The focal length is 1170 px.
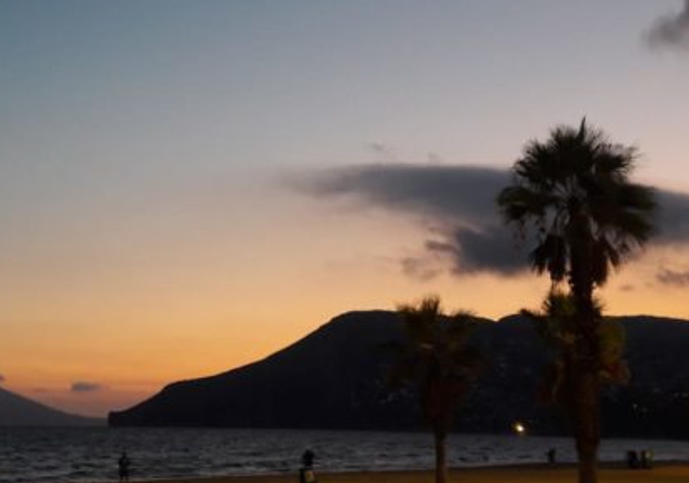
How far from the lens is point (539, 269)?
2820 cm

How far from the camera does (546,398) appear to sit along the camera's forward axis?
28623 mm

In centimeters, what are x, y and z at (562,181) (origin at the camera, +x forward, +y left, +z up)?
(2833, -522, 145)

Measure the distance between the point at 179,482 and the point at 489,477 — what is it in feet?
50.3

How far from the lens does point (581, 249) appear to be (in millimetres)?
27787

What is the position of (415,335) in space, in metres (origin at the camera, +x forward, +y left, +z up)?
(32.32, -1.94, -2.58)

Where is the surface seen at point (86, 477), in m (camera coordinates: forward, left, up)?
(73.63, 16.43, -15.00)

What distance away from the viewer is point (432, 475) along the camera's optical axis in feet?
196

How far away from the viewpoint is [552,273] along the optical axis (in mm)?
28108

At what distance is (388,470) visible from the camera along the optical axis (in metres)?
73.4

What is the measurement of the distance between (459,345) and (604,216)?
20.9ft

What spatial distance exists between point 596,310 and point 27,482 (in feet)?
154

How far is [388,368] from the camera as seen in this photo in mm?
32679

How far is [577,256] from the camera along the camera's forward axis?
1097 inches

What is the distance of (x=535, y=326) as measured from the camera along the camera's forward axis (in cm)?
3031

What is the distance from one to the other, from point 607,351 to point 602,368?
0.42m
